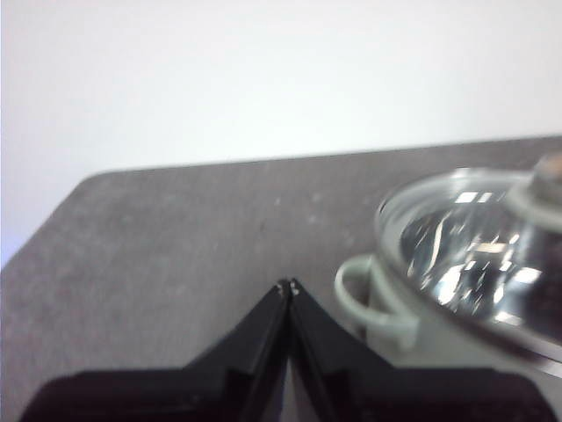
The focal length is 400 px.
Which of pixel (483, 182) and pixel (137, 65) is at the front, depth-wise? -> pixel (483, 182)
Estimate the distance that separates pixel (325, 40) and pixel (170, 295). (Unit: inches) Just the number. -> 20.3
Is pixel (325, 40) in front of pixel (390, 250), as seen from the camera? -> nope
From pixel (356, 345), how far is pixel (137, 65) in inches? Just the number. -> 28.4
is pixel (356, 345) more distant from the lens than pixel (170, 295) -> nope
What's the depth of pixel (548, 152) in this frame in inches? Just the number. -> 29.3
